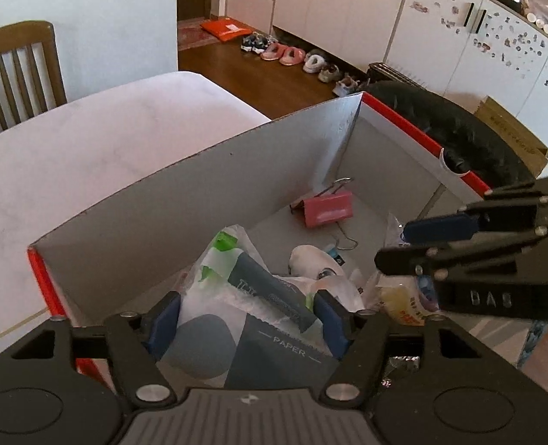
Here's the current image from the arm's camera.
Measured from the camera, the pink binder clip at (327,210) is 11.3 inches away.
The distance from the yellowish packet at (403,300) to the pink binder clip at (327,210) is 4.2 inches.
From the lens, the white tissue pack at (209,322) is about 5.2 inches away.
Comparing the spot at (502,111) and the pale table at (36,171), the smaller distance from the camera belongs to the pale table at (36,171).
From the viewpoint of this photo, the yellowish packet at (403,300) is 8.8 inches away.
